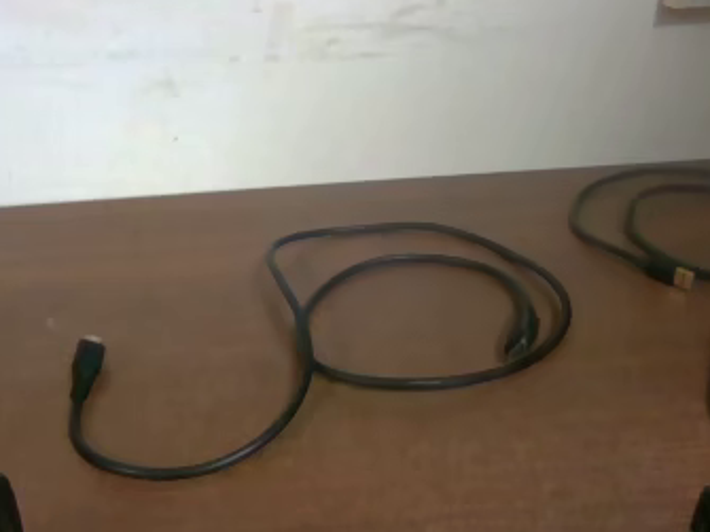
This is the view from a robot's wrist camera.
(1) Tell me if the surface at column 314, row 505 is beyond 5 inches from the camera.
Solution: Yes.
(2) Looking at this photo, what's the depth of the white wall near column 111, row 22? Round it. Tell me briefly.
Solution: The range from the camera to the white wall near column 111, row 22 is 22 inches.
(3) Is the surface at column 361, row 246 more than 8.9 inches from where the picture was taken?
Solution: Yes.
(4) Is the separation between the surface at column 634, row 168 and the camera under 10 inches?
Solution: No.
(5) So how far away from us is the surface at column 310, row 49 in this picture? Round it. Tell me briefly.
Solution: From the viewpoint of this photo, the surface at column 310, row 49 is 22 inches away.
